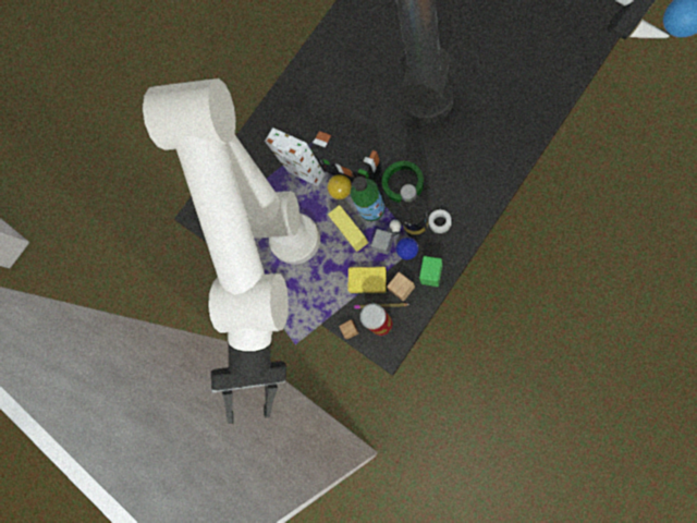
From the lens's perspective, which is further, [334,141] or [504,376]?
[504,376]

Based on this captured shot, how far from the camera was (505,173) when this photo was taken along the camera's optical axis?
125.3 centimetres

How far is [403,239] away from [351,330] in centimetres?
24.4

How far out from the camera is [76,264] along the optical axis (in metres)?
2.496

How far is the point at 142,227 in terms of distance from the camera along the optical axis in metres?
2.474

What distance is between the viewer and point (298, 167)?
126.1 cm

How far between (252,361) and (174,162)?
6.210ft

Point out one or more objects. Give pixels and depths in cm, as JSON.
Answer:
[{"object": "sponge", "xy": [367, 280], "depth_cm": 122.6}, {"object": "can", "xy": [376, 319], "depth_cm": 109.3}, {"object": "ball", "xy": [406, 248], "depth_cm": 120.2}, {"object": "box", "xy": [295, 156], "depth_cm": 118.4}]

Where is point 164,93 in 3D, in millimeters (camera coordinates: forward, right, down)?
(763, -267, -245)

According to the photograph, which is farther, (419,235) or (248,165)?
(419,235)

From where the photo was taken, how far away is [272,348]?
2.200 m

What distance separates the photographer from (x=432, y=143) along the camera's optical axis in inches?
51.56

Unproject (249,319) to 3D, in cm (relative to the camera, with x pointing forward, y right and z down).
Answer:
(83.8, -15.8, 9.3)

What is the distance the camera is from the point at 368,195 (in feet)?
3.812

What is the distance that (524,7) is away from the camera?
1352 millimetres

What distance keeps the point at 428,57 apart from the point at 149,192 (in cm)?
179.9

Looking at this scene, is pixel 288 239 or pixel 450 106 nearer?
pixel 288 239

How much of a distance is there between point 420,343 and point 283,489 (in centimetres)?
112.2
